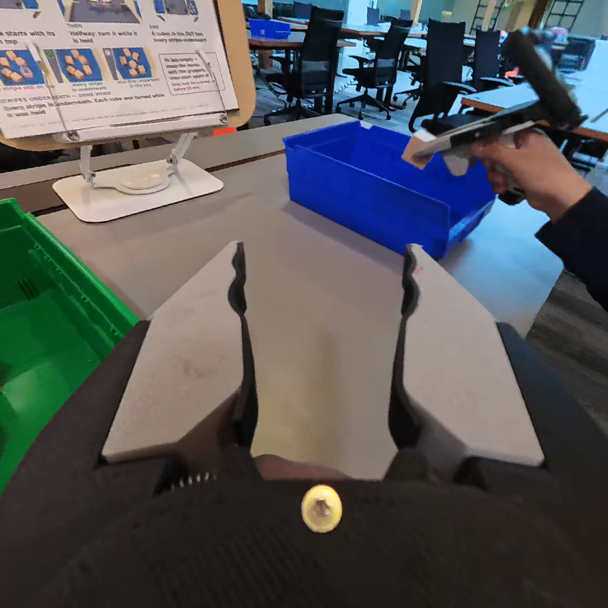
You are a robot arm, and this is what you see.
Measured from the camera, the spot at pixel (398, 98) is 4437 mm away.
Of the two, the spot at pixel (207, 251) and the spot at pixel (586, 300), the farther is the spot at pixel (586, 300).
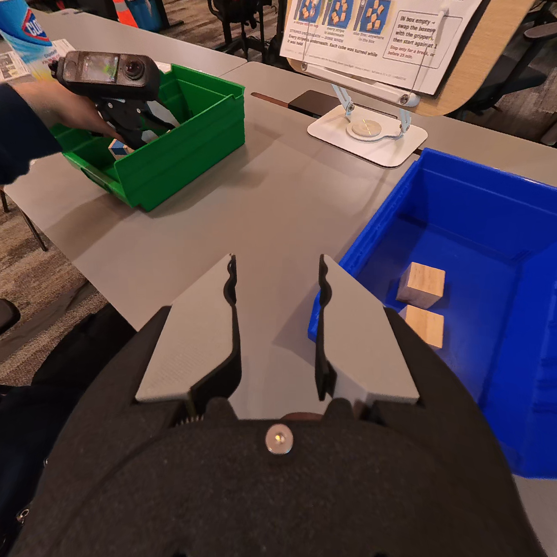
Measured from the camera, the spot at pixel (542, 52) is 2498 mm away.
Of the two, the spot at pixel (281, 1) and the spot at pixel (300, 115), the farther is the spot at pixel (281, 1).
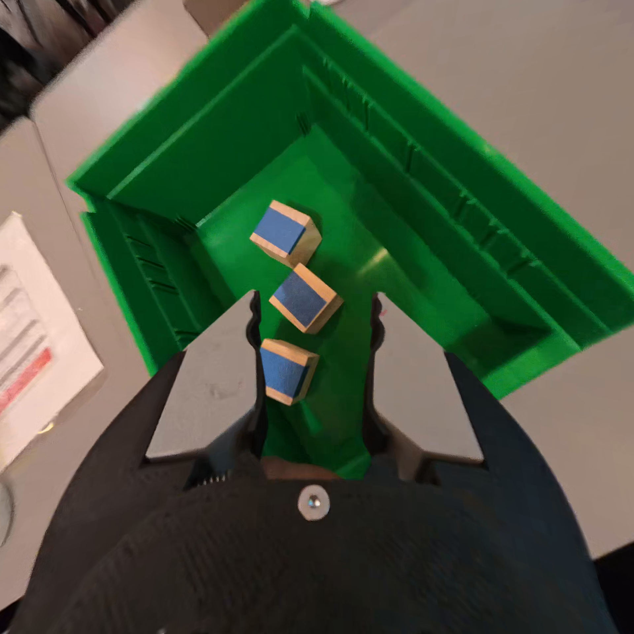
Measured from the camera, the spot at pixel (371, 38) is 268 mm away.
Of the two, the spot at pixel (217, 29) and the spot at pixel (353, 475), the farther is the spot at pixel (217, 29).
